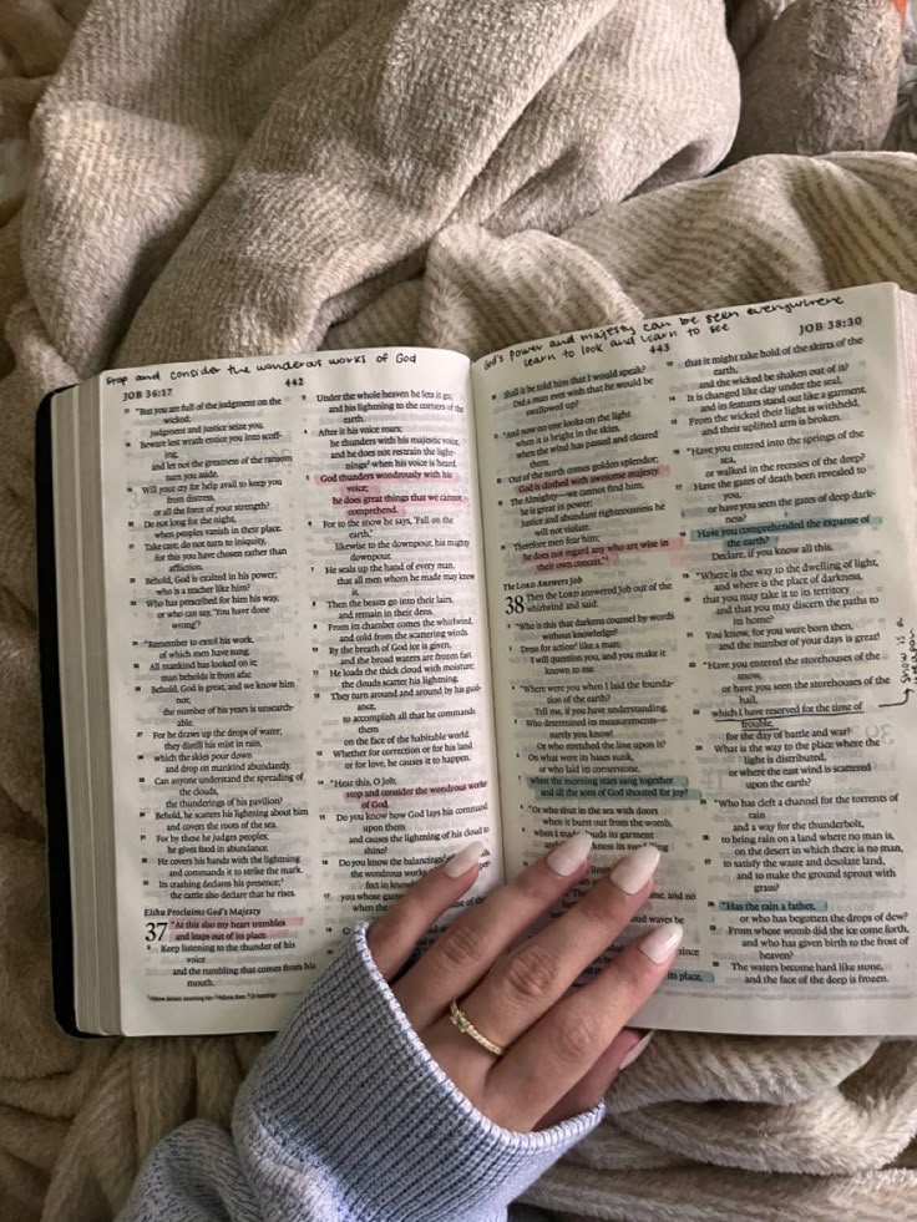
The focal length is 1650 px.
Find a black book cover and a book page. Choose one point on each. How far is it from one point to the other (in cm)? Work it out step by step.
Black book cover: pixel (55, 725), depth ≈ 51.0 cm
Book page: pixel (285, 668), depth ≈ 49.6 cm
Offset across the image ≈ 7.5 cm
Depth offset = 51.0 - 49.6 = 1.4 cm
Straight-line distance = √(offset across the image² + depth offset²) = √(7.5² + 1.4²) = 7.6 cm
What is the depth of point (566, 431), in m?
0.494
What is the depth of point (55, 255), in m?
0.525
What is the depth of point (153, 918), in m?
0.499
